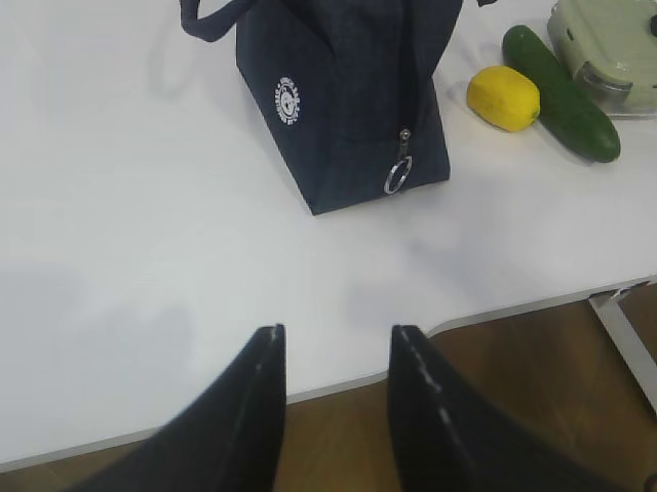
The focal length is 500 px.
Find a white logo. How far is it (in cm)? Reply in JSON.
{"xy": [288, 101], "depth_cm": 36.4}
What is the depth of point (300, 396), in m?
0.311
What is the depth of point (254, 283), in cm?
35.1
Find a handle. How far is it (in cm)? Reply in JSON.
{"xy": [210, 28], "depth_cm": 32.8}
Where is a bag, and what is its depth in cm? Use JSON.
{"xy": [336, 71], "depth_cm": 30.8}
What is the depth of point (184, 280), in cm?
35.1
